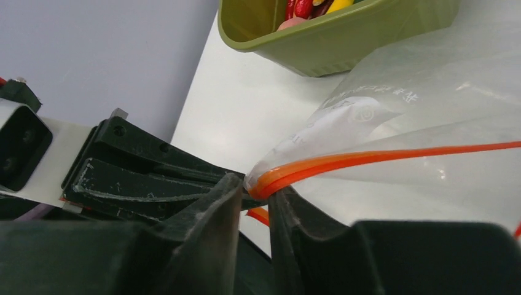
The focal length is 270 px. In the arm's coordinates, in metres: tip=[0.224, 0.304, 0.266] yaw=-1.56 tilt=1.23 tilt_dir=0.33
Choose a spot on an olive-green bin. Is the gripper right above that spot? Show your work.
Olive-green bin: pixel (317, 48)
Going straight down, the gripper lands at: (388, 196)
Gap right in the picture ≈ -0.030 m
Gap up in the picture ≈ 0.168 m
Picture right, in the arm's axes = (cos(yaw), sin(yaw)) = (cos(-1.56), sin(-1.56)) = (0.011, -1.000)
Picture up, in the arm's axes = (-sin(yaw), cos(yaw)) = (1.000, 0.011)
Move = gap right × picture right + gap up × picture up = -0.030 × (0.011, -1.000) + 0.168 × (1.000, 0.011) = (0.168, 0.032) m
New position = tip + move = (0.224, 0.304) + (0.168, 0.032) = (0.392, 0.336) m
Distance to move = √(0.168² + 0.032²) = 0.171 m
Lined up (within 0.02 m)? 0.171 ≥ 0.02, so no
